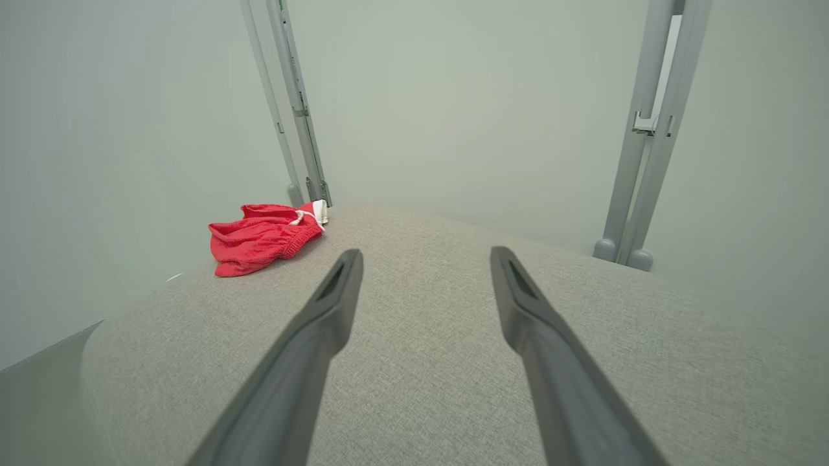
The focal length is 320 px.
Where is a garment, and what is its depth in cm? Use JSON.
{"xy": [262, 237], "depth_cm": 45.8}
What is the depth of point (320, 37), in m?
0.954
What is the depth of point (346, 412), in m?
0.253
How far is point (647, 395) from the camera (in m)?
0.238
